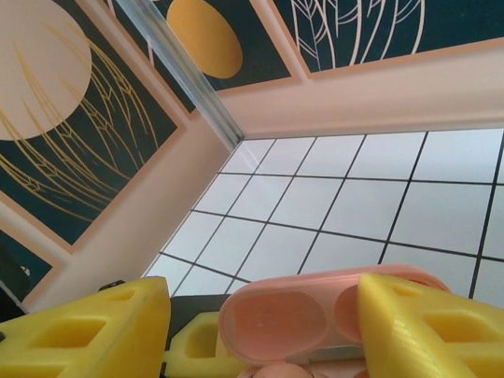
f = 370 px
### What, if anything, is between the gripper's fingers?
A rounded, salmon-pink object with hollows is between the yellow fingers.

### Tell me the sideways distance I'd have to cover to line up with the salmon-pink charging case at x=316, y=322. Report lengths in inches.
0.6 inches to the right

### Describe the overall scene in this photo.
A wrist or gripper camera looks past yellow gripper fingers toward a white tiled surface with dark grout lines. A pink, rounded object with hollows is near the fingers. Behind the tiles are panels with dark green backgrounds, peach borders and gold and pale plant-like designs.

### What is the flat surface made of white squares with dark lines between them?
A white tiled surface

